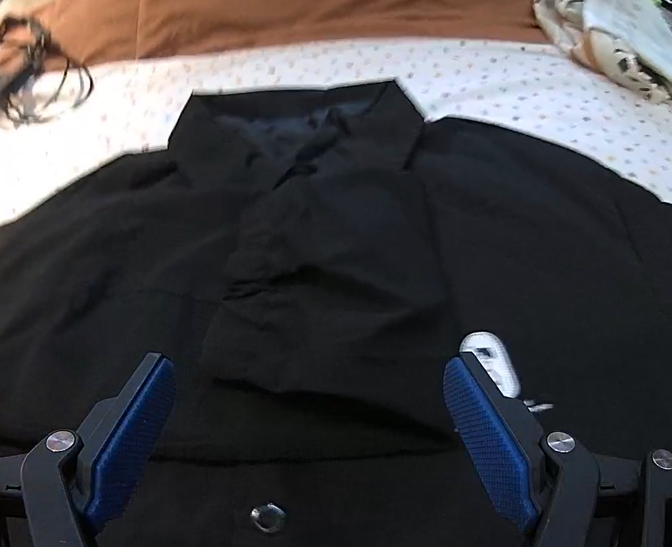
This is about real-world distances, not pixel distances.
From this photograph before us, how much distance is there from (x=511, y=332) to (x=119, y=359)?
19.0 cm

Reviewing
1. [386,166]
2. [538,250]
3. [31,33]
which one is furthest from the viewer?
[31,33]

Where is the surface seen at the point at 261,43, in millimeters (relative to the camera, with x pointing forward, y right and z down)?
(439, -89, -283)

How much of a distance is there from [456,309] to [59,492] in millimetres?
177

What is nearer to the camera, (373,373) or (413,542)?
(413,542)

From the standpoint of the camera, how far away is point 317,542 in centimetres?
12.9

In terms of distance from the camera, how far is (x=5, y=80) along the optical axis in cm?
34.9

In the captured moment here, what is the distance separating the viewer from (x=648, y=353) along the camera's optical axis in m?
0.161

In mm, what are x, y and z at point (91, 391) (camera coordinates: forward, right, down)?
(165, -117, 59)

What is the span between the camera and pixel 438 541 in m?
0.126

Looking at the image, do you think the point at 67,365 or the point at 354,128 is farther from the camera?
the point at 354,128

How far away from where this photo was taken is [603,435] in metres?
0.142

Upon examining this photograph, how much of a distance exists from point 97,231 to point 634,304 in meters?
0.313

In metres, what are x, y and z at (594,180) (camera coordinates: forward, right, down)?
(0.244, 0.187, -0.064)

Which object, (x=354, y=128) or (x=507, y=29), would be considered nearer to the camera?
(x=354, y=128)

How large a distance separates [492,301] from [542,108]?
0.242 meters

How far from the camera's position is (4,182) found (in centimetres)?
31.4

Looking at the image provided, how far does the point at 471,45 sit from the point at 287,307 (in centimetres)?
41.2

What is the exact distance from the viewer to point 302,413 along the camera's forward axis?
157mm

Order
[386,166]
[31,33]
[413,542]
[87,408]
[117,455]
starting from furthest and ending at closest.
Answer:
1. [31,33]
2. [386,166]
3. [87,408]
4. [413,542]
5. [117,455]

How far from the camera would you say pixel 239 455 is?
0.151 meters

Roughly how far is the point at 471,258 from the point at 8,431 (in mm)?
260

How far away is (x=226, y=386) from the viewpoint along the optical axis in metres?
0.168
